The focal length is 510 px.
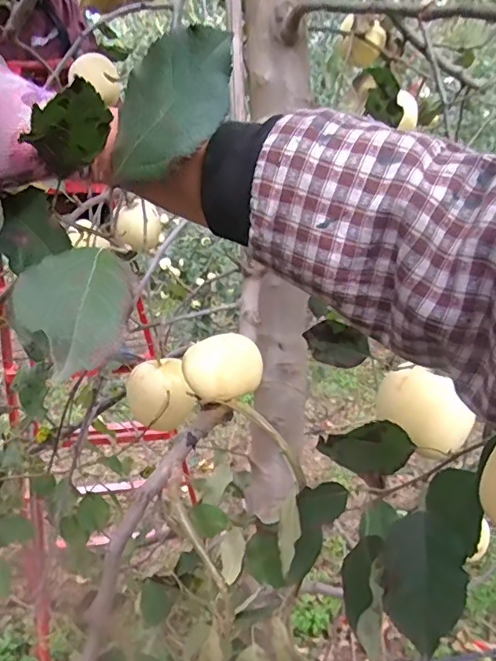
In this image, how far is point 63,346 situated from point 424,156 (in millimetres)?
198

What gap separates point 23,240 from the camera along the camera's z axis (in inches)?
12.53

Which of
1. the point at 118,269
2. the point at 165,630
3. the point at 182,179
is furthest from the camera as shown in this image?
the point at 165,630

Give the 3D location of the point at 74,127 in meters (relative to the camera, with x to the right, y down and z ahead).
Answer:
(-0.091, -0.106, 0.268)

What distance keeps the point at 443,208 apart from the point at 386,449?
0.755 ft

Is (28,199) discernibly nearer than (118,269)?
No

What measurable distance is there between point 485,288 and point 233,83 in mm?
633

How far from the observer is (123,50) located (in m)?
1.30

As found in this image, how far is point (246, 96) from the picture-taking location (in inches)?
30.49

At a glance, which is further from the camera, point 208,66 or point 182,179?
point 182,179

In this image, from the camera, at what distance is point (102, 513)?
0.74 metres

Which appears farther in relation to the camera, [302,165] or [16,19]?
[16,19]

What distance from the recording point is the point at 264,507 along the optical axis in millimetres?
833

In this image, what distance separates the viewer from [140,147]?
27.6cm

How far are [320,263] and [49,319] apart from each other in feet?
0.50

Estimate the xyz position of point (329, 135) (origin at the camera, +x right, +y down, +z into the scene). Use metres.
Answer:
(0.042, -0.102, 0.275)

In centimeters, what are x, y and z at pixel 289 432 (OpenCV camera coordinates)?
(6.9, 16.9, 83.8)

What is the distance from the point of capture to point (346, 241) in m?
0.28

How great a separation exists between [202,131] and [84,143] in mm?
65

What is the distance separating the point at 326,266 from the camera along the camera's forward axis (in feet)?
0.94

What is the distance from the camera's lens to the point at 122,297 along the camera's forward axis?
215mm

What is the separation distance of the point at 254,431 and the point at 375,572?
1.656 ft

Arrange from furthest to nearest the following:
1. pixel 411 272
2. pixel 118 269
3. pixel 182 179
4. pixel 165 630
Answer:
pixel 165 630 > pixel 182 179 > pixel 411 272 > pixel 118 269
